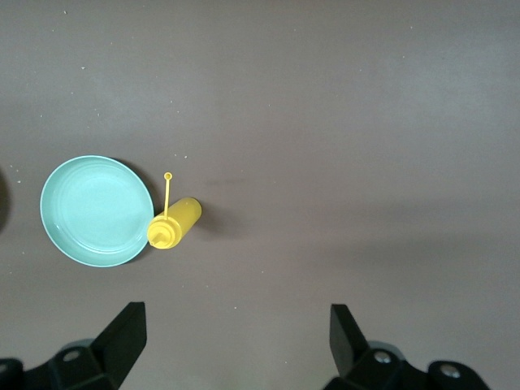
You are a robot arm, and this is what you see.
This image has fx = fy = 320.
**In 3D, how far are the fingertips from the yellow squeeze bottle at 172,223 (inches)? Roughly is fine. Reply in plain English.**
11 inches in a straight line.

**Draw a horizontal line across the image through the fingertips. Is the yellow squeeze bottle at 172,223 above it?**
Yes.

